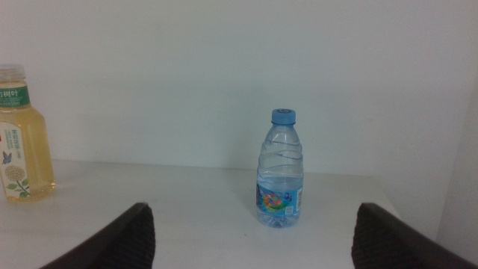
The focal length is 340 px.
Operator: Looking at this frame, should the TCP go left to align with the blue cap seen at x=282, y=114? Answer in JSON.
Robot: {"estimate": false}
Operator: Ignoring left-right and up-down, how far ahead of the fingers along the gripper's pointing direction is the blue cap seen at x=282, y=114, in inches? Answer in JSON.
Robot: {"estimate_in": 12.6}
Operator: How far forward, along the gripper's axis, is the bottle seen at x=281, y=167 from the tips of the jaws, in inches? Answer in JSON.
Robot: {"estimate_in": 12.4}
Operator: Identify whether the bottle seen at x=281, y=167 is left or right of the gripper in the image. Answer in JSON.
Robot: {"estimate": "right"}
